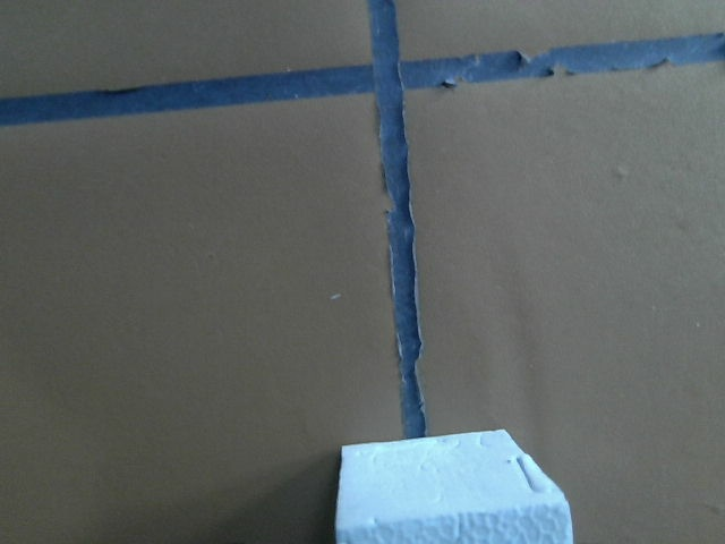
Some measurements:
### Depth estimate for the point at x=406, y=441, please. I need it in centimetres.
18.8 cm.

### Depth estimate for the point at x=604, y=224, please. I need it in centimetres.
18.9 cm.

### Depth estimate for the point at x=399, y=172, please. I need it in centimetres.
18.9 cm.

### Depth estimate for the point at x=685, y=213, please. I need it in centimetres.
18.8 cm.

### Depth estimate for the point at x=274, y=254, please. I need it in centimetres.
19.0 cm.

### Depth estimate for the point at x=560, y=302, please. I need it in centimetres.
19.0 cm.

